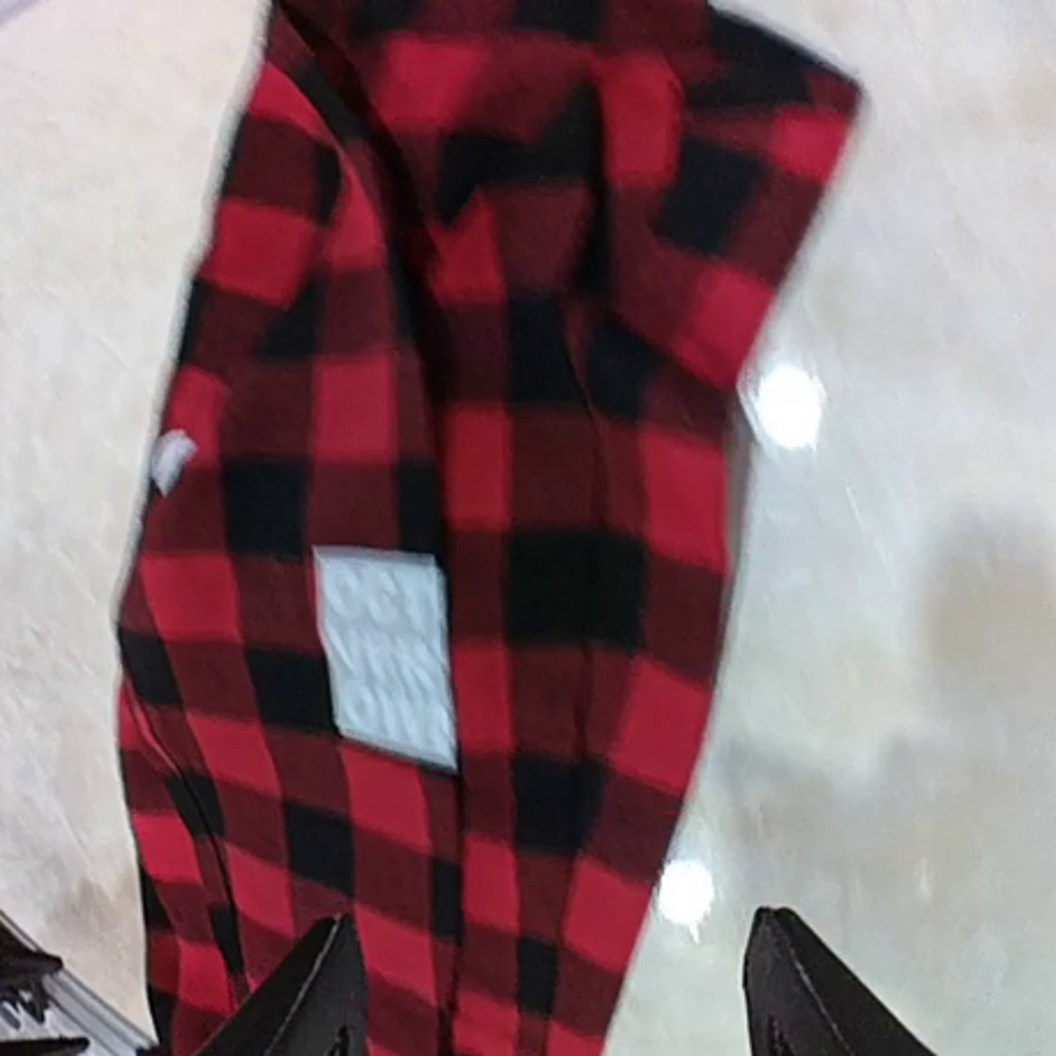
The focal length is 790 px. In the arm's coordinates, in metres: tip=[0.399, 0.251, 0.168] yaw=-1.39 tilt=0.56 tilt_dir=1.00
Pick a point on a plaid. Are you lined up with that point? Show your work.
Plaid: at (513, 220)
Going straight down, the gripper lands at: (761, 688)
Gap right in the image ~ -0.072 m
Gap up in the image ~ 0.149 m
Image right, in the arm's axes = (cos(yaw), sin(yaw)) = (cos(-1.39), sin(-1.39)) = (0.180, -0.984)
Image up, in the arm's axes = (-sin(yaw), cos(yaw)) = (0.984, 0.180)
Move = gap right * image right + gap up * image up = -0.072 * (0.180, -0.984) + 0.149 * (0.984, 0.180) = (0.134, 0.098) m
New position = tip + move = (0.399, 0.251) + (0.134, 0.098) = (0.533, 0.349) m
Distance to move = sqrt(0.134**2 + 0.098**2) = 0.166 m
Lined up (within 0.02 m)? 0.166 >= 0.02, so no
